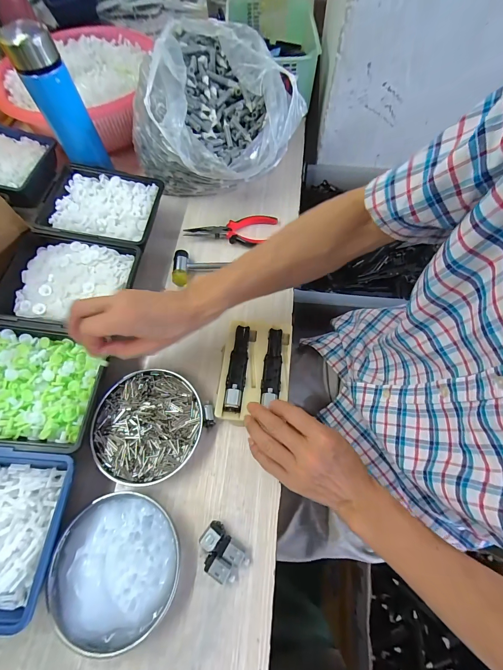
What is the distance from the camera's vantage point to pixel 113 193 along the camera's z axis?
1.546 ft

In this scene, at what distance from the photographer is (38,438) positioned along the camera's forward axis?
0.326 meters

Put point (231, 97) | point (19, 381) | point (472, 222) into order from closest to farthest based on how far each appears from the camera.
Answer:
point (472, 222) < point (19, 381) < point (231, 97)

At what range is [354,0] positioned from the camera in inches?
17.72

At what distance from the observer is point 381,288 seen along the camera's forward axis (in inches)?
23.19

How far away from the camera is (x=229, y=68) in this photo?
1.580ft

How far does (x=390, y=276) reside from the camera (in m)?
0.584

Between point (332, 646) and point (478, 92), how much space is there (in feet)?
4.147

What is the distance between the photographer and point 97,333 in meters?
0.290

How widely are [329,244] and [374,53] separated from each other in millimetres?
446

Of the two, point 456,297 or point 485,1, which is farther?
point 485,1

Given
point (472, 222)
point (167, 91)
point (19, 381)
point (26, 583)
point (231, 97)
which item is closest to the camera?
point (472, 222)

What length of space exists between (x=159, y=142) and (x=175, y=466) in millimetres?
471

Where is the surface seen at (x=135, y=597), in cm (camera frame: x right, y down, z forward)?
(-11.6, 26.1, 28.7)

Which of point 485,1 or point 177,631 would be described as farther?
point 485,1

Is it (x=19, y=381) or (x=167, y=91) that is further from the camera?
(x=167, y=91)

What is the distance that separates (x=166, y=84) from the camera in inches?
16.50

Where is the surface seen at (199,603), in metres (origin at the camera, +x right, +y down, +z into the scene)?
(-0.054, 0.277, 0.297)

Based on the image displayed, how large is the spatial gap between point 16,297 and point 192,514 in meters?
0.367

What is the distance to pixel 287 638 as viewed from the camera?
0.753 m

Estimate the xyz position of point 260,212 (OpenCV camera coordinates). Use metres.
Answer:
(0.016, -0.223, 0.524)

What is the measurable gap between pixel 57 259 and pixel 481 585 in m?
0.600

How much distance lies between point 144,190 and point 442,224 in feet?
1.445
